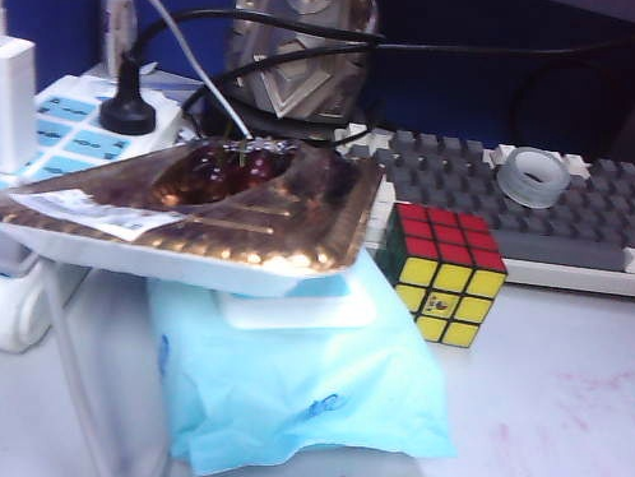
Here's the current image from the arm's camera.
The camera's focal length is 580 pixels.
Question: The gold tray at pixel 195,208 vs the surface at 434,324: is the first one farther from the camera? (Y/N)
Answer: N

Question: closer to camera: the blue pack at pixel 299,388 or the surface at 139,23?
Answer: blue pack at pixel 299,388

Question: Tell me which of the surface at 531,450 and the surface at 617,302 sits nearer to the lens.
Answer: surface at 531,450

